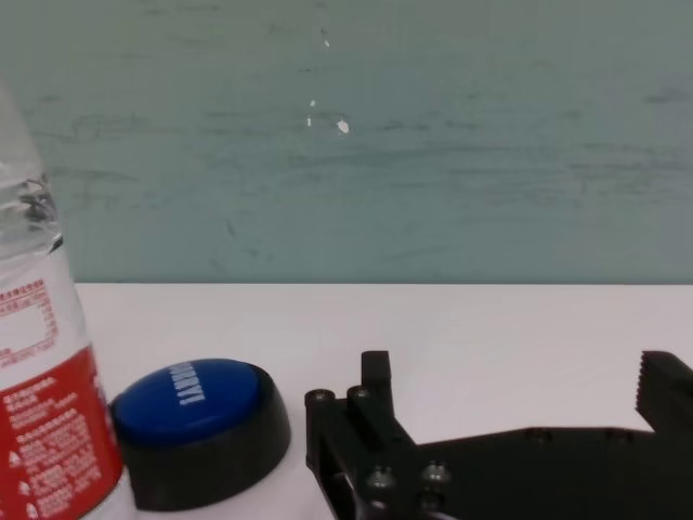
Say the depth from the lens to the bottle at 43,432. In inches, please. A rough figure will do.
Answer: 8
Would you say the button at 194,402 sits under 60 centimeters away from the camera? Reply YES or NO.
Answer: YES
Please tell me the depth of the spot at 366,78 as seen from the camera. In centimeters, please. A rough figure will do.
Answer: 46
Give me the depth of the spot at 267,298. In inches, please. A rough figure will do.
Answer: 20
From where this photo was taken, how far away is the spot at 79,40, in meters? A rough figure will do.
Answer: 0.51
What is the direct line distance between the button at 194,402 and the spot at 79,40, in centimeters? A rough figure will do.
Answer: 36
